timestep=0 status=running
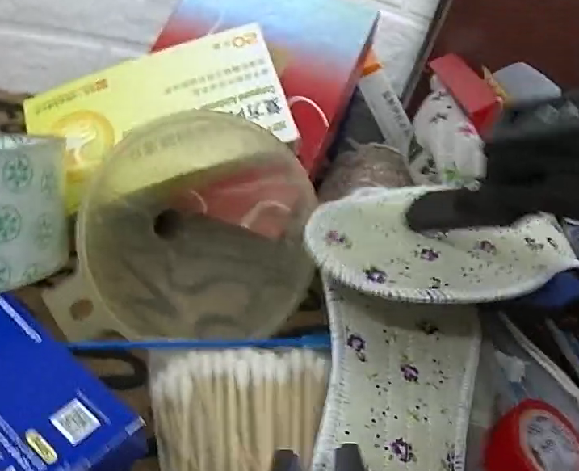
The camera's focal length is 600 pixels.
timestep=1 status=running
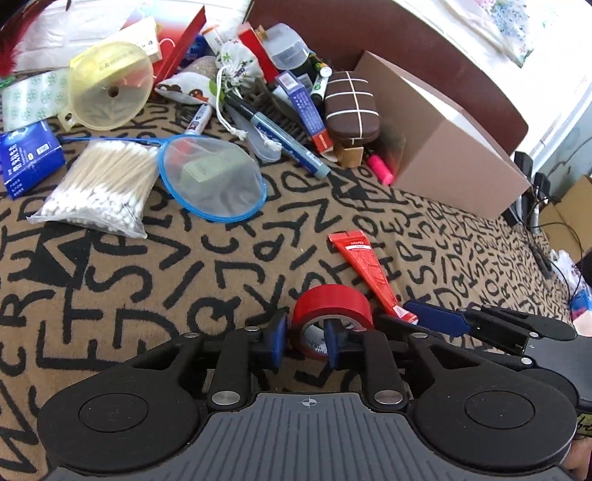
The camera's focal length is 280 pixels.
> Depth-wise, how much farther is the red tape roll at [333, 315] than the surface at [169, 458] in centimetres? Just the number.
9.3
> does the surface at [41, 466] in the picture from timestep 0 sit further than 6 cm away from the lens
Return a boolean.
true
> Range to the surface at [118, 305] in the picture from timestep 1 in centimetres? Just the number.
12.7
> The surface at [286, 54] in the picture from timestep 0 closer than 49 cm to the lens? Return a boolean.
true
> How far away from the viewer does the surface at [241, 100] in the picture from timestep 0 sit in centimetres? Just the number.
26.3
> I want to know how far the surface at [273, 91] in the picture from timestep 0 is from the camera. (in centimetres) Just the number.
26.4
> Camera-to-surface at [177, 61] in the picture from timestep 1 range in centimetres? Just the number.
25.3
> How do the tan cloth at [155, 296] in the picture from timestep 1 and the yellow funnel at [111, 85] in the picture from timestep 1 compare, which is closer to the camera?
tan cloth
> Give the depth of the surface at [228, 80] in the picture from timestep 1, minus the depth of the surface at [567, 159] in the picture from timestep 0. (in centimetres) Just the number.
9.6
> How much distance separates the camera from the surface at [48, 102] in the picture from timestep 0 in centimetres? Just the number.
26.7
